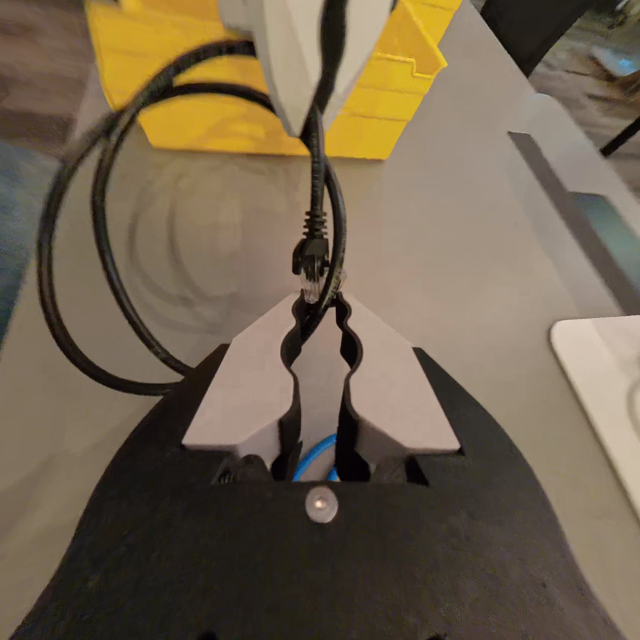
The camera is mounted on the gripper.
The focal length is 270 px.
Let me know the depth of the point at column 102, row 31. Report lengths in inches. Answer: 7.4
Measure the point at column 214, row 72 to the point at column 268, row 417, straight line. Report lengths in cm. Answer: 28.3
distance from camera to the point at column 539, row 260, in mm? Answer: 322
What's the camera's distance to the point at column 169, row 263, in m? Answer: 0.229
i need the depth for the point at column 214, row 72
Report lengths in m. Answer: 0.220
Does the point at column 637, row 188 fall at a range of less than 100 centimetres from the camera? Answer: No.
